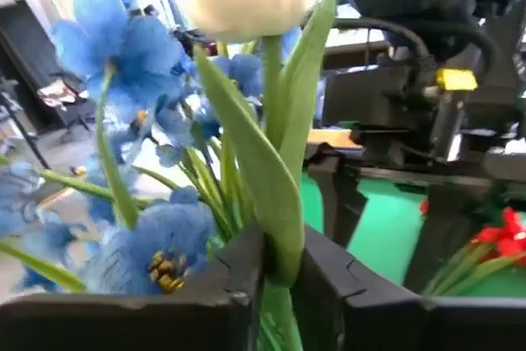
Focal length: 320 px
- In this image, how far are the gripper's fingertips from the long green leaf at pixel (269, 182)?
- I estimate 32 mm.
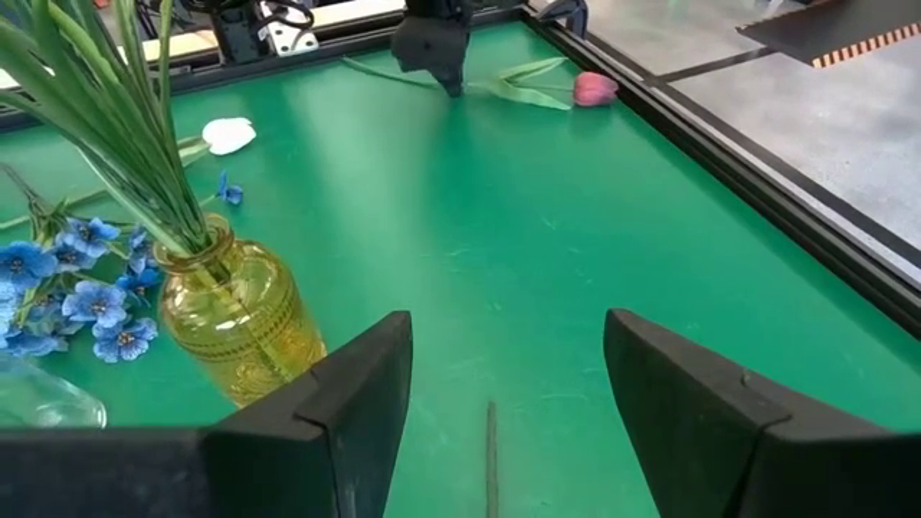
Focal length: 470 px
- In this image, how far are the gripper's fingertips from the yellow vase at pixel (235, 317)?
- I estimate 160 mm.
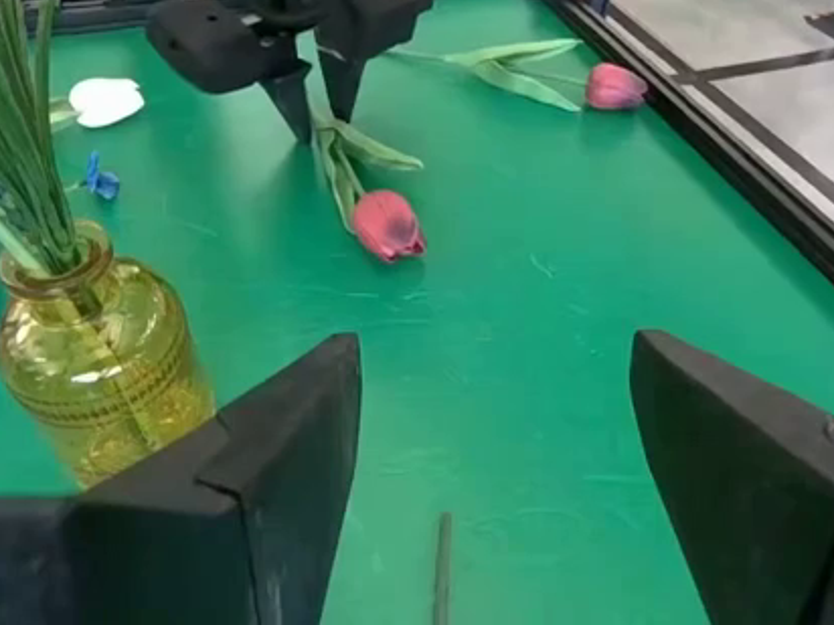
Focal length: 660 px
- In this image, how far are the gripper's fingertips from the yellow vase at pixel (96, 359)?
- I estimate 163 mm.
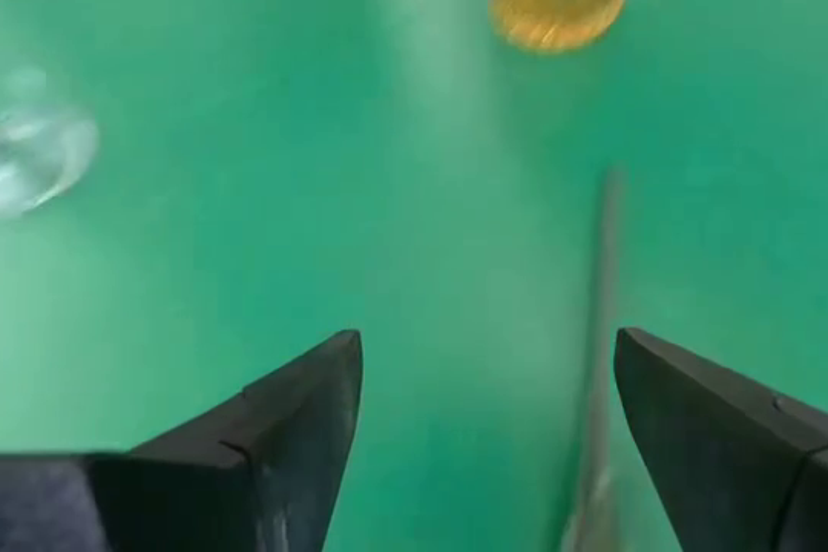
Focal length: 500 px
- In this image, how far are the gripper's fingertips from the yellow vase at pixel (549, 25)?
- I estimate 171 mm.
